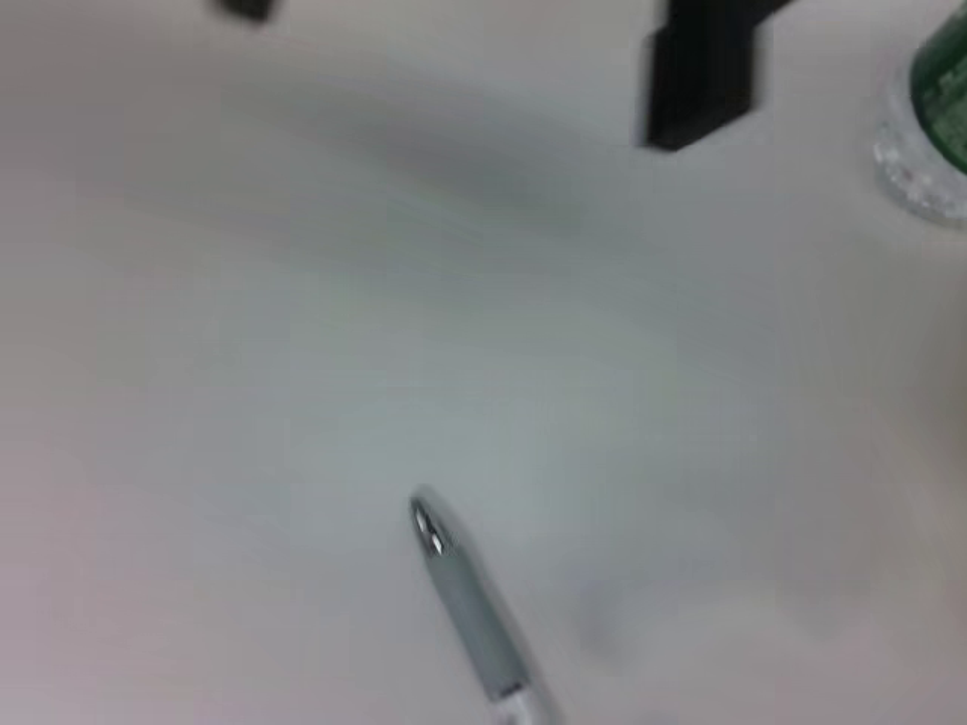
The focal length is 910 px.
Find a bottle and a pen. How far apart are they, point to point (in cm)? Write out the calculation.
Bottle: at (922, 132), depth ~ 27.5 cm
Pen: at (502, 672), depth ~ 23.3 cm
Gap in the image plane ~ 19.3 cm
Depth gap = 27.5 - 23.3 = 4.2 cm
Straight-line distance = sqrt(gap in the image plane**2 + depth gap**2) = sqrt(19.3**2 + 4.2**2) = 19.8 cm
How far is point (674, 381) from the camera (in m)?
0.27
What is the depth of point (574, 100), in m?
0.29
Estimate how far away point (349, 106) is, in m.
0.28
